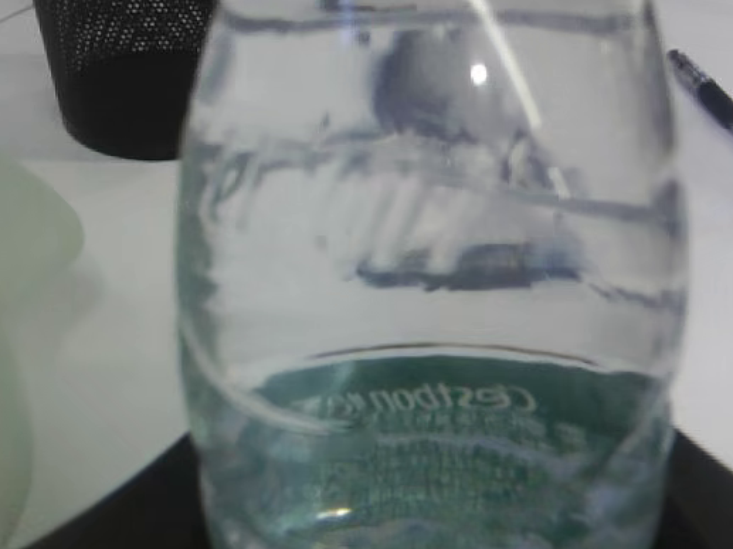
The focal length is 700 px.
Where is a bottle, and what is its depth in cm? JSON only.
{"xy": [431, 214], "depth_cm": 27.0}
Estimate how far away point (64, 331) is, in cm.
20.3
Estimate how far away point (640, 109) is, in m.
0.35
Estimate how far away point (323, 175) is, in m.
0.28
